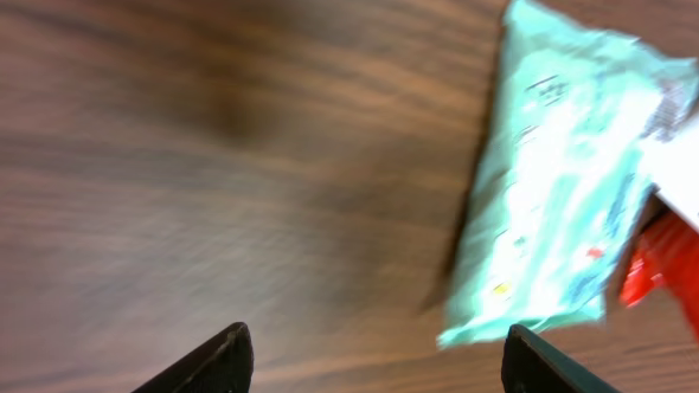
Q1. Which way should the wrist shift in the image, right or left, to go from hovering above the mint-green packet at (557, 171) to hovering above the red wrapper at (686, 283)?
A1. right

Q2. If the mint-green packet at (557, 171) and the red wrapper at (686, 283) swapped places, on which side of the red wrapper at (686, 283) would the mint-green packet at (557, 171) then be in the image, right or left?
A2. right

